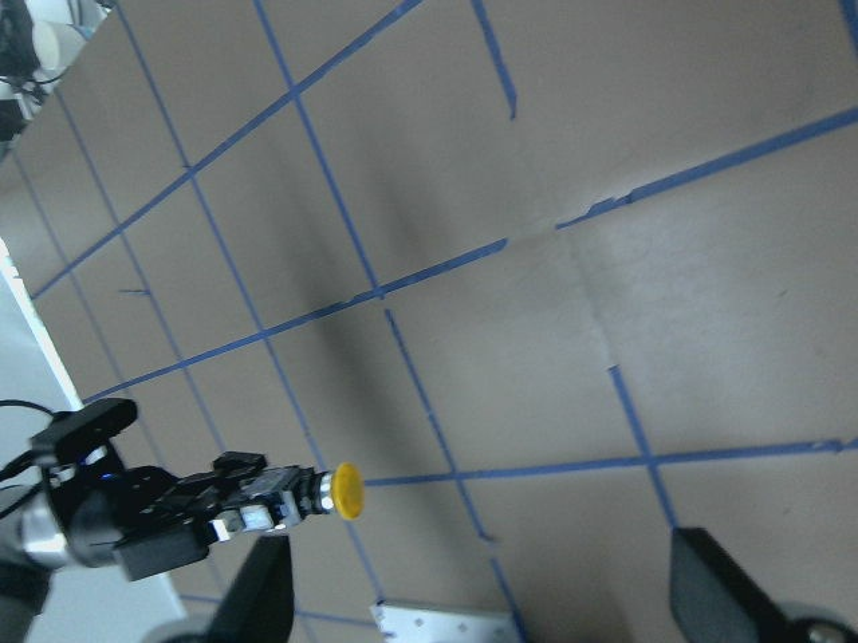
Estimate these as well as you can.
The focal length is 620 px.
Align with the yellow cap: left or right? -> Left.
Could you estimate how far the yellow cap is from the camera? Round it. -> Around 48 centimetres.
